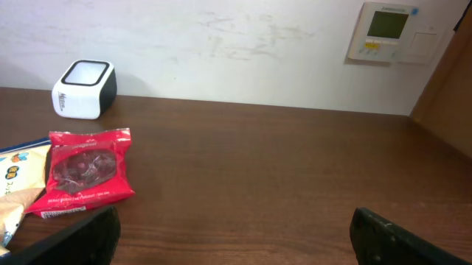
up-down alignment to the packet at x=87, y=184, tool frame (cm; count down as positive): 10.9
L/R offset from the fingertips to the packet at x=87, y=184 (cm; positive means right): -18.1
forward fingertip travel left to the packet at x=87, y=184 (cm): 16.5
